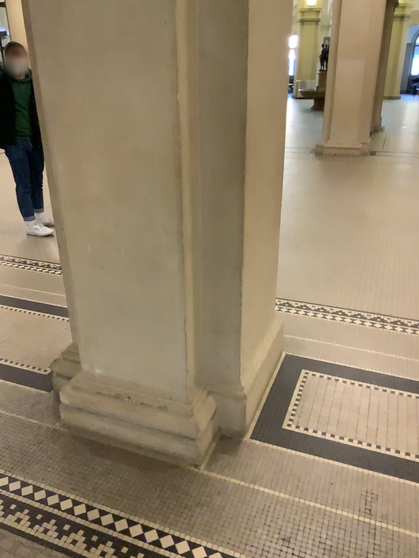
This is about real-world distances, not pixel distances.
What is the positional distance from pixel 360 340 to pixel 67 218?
1.91m

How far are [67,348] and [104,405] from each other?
2.46ft

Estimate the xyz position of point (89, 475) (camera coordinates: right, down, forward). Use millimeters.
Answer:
(-489, 830, 1893)

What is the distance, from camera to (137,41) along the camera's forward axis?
1.46 metres

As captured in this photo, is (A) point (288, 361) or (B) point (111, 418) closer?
(B) point (111, 418)

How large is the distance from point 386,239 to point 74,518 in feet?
12.5

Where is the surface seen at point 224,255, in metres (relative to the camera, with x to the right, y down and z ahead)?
(0.07, -0.07, 1.86)

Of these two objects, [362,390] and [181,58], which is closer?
[181,58]

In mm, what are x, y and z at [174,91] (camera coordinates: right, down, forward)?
(-111, -593, 1507)

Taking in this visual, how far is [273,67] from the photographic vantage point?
1840 millimetres

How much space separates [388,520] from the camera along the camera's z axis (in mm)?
1694

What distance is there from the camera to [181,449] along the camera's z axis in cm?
196

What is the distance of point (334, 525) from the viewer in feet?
5.53

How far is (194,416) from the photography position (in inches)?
76.4

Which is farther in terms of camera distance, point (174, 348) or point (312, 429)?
point (312, 429)

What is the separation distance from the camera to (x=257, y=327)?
2.12 metres

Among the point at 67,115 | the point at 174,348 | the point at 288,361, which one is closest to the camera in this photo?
the point at 67,115

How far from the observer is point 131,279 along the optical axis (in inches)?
72.5

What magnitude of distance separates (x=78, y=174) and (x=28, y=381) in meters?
1.31

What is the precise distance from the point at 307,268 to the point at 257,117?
7.92ft

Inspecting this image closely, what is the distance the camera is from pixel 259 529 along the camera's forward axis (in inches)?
65.9

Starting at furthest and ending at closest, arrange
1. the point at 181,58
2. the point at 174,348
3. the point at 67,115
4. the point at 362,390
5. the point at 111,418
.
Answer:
the point at 362,390 > the point at 111,418 > the point at 174,348 > the point at 67,115 > the point at 181,58

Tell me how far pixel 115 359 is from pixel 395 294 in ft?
7.49
